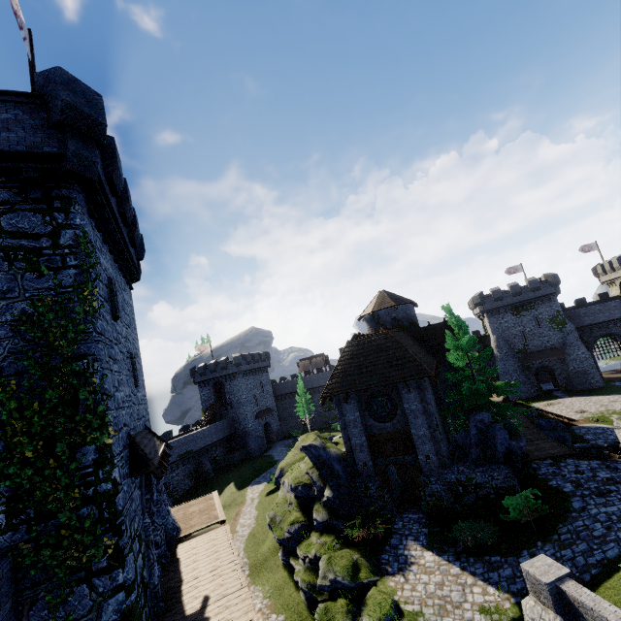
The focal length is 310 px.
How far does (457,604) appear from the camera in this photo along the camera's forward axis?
12.1 meters

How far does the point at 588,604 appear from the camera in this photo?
8641mm

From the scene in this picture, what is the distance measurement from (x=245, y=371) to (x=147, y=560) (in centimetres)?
4610

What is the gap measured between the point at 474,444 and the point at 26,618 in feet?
61.3

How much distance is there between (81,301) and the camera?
8.93 metres

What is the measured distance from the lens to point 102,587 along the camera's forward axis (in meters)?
7.63

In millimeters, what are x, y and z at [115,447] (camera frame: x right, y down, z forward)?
(-5551, 3918, 8859)

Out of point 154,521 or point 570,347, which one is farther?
point 570,347

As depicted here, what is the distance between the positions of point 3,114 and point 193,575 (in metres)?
16.6

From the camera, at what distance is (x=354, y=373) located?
20250 millimetres

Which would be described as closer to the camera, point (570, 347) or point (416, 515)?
point (416, 515)

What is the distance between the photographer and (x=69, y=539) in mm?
7527

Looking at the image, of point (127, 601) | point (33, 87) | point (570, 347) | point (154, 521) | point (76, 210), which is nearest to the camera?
point (127, 601)

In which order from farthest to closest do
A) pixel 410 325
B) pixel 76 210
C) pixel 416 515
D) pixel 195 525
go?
pixel 410 325, pixel 416 515, pixel 195 525, pixel 76 210

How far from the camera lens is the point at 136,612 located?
811 cm

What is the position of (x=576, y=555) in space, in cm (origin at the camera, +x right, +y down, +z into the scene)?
(984, 906, 1148)

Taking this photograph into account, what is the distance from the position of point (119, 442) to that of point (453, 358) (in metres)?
18.4

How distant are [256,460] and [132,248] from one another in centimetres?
4029

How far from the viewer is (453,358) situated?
65.5ft

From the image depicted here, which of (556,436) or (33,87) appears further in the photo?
(556,436)

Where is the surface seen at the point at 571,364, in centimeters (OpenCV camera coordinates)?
(3794, 784, 4522)

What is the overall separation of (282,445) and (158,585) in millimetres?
45244

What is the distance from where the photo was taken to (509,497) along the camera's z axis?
14.4 metres
